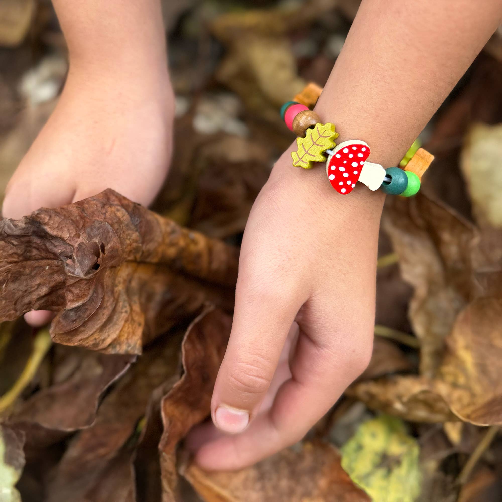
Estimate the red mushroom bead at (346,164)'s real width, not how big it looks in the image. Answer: 2.0 centimeters
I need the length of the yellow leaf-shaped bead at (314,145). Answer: 2.1 centimeters
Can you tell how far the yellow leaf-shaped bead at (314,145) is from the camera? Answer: 25.7 centimeters
